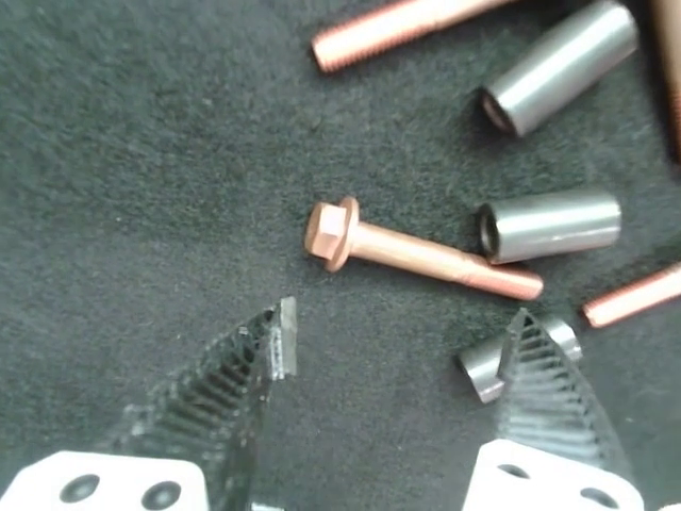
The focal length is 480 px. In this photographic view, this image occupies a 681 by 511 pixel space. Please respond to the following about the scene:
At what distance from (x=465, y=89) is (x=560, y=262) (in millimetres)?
60

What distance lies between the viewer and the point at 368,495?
0.569 ft

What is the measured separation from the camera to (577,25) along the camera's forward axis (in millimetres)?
112

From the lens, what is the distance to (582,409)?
8.8 centimetres

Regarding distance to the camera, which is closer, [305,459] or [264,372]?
[264,372]

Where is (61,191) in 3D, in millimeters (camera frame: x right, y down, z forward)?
(-72, -15, 130)

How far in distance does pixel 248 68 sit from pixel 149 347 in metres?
0.09

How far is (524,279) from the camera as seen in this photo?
14.1 centimetres

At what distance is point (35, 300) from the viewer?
0.458 feet

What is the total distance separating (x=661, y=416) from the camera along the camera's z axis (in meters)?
0.17

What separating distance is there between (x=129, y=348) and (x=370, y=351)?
0.07 metres

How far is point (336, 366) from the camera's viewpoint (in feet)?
0.51

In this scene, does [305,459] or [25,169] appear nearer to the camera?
[25,169]

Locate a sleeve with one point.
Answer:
(552, 224)

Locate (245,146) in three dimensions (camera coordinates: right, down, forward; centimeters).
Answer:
(-2.3, -2.7, 12.9)

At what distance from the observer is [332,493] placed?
6.77 inches
